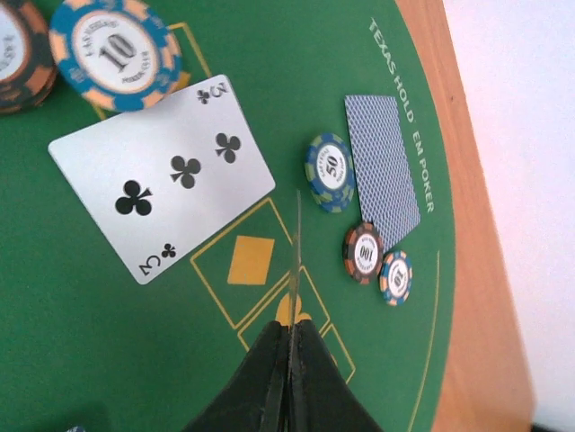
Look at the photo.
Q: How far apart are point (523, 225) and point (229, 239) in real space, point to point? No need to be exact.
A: Roughly 39 centimeters in a straight line.
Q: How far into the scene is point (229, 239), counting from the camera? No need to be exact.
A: Looks like 17 centimeters.
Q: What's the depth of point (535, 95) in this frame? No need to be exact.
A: It's roughly 34 centimeters from the lens.
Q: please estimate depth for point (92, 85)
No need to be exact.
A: Around 12 centimeters.
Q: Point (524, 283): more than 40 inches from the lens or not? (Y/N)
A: N
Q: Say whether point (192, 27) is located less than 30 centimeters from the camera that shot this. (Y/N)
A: Y
